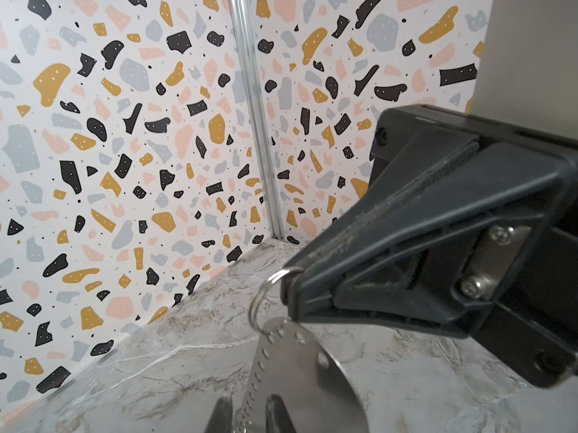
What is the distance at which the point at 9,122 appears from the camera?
0.43 meters

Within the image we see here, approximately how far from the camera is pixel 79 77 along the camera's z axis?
50.7cm

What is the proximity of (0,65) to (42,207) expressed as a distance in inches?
8.29

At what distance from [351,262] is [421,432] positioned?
42.5 centimetres

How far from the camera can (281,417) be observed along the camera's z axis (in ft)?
0.25

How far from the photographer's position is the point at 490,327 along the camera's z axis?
0.12 m

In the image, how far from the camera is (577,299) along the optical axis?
0.341 feet

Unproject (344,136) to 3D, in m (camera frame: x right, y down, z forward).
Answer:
(0.118, -0.164, 0.716)

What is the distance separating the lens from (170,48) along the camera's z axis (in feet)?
2.08

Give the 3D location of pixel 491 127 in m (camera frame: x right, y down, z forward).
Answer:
(0.070, -0.028, 0.120)

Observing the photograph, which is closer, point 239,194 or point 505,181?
point 505,181

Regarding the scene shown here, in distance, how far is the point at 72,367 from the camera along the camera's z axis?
53.2cm

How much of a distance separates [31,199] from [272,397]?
0.59 metres

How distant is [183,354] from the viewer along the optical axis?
538 mm

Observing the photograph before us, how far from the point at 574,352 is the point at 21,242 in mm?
660

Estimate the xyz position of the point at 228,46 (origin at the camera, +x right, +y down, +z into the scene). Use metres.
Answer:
(-0.154, -0.381, 0.745)

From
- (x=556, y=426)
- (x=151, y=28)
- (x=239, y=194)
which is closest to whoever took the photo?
(x=556, y=426)

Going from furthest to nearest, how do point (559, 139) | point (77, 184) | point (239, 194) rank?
point (239, 194) → point (77, 184) → point (559, 139)

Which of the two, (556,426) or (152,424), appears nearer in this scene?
(556,426)

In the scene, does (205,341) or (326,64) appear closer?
(205,341)

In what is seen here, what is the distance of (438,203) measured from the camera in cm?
9.3

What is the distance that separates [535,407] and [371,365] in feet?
0.66

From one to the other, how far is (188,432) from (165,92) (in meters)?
0.61
